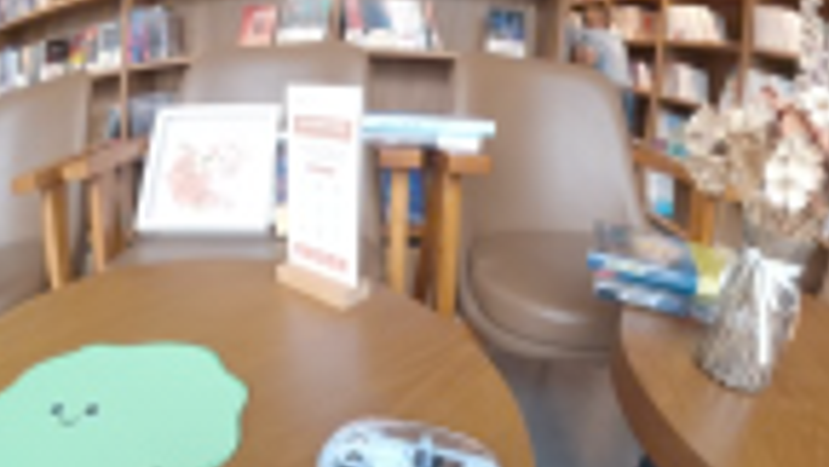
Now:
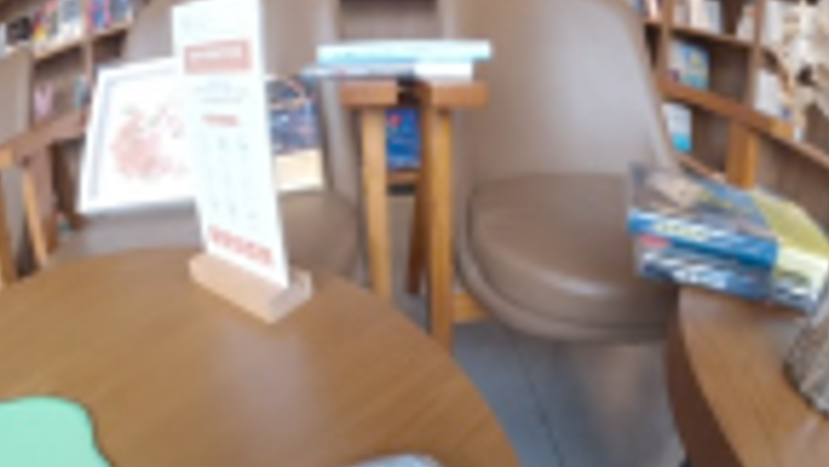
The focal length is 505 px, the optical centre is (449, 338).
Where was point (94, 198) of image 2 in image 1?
[150, 219]
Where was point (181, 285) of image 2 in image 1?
[269, 282]
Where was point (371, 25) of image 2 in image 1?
[388, 87]
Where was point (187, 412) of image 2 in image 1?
[292, 355]
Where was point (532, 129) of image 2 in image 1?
[524, 193]
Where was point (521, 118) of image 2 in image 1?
[515, 183]
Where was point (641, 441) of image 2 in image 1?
[611, 465]
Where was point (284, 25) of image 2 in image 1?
hidden
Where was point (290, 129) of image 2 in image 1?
hidden
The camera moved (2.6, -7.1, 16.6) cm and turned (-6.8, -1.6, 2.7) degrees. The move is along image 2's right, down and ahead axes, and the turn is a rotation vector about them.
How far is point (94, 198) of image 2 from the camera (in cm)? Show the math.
In image 1: (150, 219)
Lens distortion: too large to triangulate
Depth ≈ 71.6 cm
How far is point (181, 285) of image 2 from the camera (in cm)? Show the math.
In image 1: (269, 282)
Lens distortion: too large to triangulate
Depth ≈ 36.6 cm
